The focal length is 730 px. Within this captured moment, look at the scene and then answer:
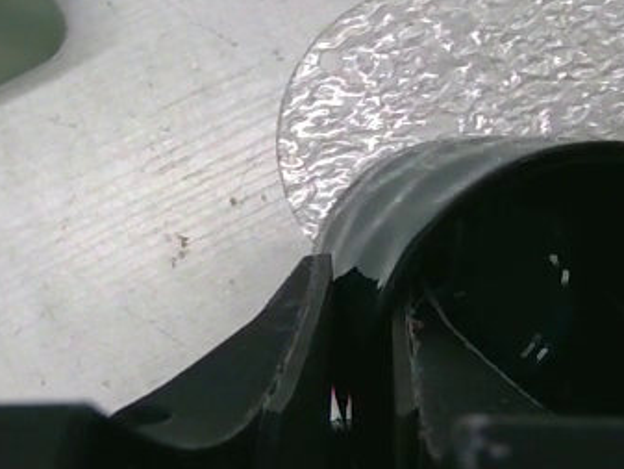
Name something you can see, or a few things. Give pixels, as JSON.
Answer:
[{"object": "dark cup", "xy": [441, 178]}]

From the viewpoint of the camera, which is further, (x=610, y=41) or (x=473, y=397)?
(x=610, y=41)

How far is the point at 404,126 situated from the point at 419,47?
0.099 ft

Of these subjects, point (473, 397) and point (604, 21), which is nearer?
point (473, 397)

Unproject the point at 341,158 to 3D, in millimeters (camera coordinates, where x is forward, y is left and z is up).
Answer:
(269, -11, 28)

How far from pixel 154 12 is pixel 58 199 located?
0.077 m

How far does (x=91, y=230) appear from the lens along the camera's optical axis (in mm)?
277

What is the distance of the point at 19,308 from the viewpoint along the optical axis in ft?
0.921

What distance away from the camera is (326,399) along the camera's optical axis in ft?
0.399

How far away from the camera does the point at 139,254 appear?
27.7 centimetres

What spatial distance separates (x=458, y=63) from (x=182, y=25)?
103 mm

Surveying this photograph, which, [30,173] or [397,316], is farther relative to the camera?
[30,173]

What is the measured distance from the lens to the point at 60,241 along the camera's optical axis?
0.278 m

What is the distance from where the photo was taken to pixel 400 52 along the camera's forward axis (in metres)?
0.266

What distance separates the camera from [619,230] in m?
0.153

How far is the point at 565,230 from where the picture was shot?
6.78 inches

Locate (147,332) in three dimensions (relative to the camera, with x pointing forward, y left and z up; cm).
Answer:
(27.8, 6.0, -3.6)

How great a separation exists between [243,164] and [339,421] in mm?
154
